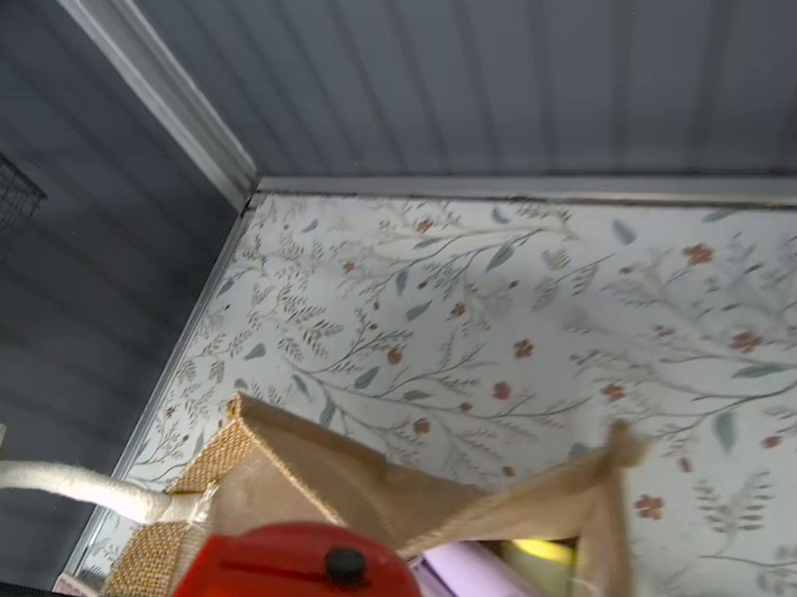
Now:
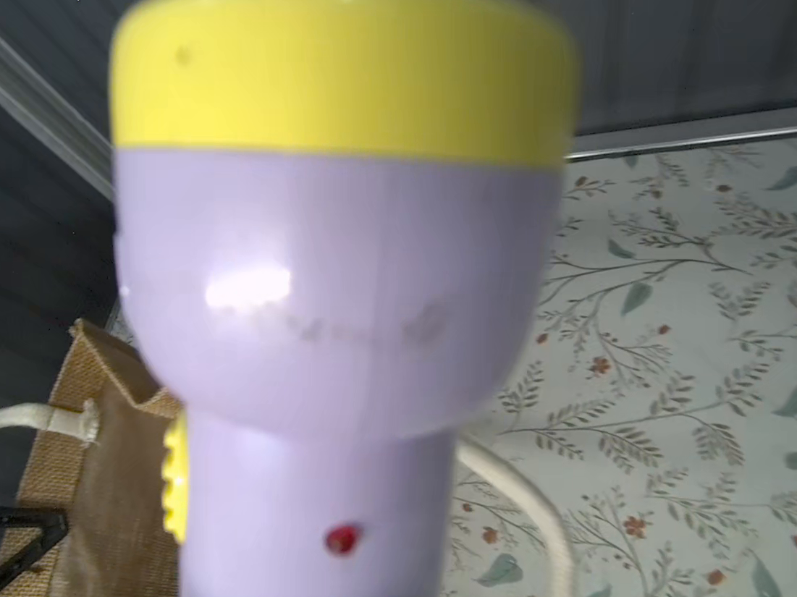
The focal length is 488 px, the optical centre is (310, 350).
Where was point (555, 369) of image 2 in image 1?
[791, 487]
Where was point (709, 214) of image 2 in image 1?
out of view
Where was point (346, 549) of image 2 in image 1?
moved
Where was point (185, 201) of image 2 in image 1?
moved
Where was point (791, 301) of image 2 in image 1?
out of view
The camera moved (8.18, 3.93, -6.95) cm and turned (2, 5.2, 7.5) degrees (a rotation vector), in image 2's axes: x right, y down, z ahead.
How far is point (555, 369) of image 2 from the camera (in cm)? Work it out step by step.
Same point in image 1: (791, 487)
Lens distortion: small, but non-square pixels can throw off triangulation
Depth ≈ 40.2 cm
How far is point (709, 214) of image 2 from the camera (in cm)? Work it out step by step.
Same point in image 1: out of view, so can't triangulate
Depth ≈ 38.9 cm
